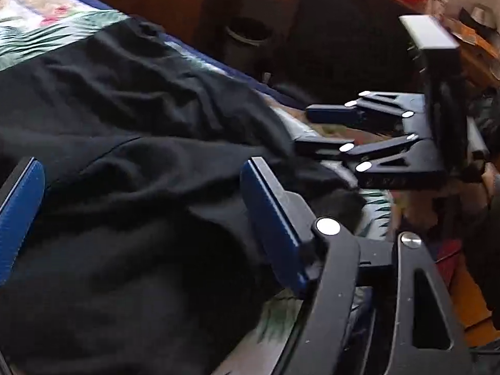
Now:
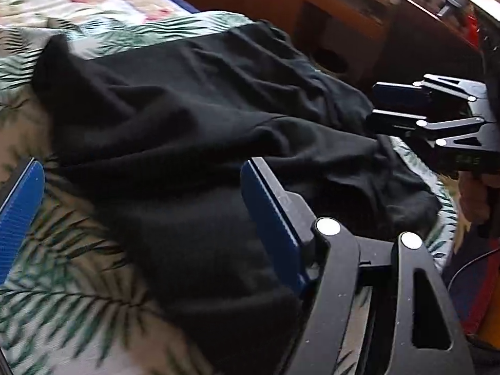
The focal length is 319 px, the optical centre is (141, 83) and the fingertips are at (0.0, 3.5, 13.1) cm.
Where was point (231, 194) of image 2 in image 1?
[71, 243]
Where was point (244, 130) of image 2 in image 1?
[81, 167]
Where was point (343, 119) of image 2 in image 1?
[225, 121]
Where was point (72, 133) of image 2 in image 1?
out of view
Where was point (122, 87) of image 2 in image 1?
out of view
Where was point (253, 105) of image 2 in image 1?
[112, 124]
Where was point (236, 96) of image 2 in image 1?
[92, 116]
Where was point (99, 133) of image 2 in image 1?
out of view
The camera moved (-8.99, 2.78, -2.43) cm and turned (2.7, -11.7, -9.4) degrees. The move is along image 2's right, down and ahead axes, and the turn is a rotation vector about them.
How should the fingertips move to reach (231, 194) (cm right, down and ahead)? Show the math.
In image 1: (71, 243)
Lens distortion: too large to triangulate
Estimated depth ≈ 21.3 cm
Right of the camera ≈ 6.5 cm
Down from the camera ≈ 8.0 cm
From the fingertips = (right, down, depth) - fingertips = (6.5, 8.0, 21.3) - (0.0, 3.5, 13.1) = (6.5, 4.5, 8.2) cm
Would closing now pinch that exact spot? no
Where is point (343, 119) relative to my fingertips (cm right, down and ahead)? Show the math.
In image 1: (225, 121)
Lens distortion: too large to triangulate
Estimated depth ≈ 29.0 cm
Right of the camera ≈ 21.6 cm
Down from the camera ≈ 3.8 cm
From the fingertips = (right, down, depth) - fingertips = (21.6, 3.8, 29.0) - (0.0, 3.5, 13.1) = (21.6, 0.3, 15.9) cm
Would closing now pinch that exact spot? no
